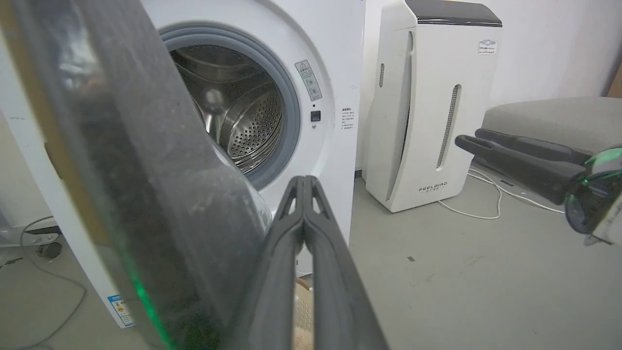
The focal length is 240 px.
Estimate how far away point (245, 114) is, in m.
0.814
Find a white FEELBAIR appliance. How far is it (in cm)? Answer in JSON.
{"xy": [433, 97], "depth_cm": 76.0}
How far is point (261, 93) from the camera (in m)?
0.805
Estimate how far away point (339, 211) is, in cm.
61.4
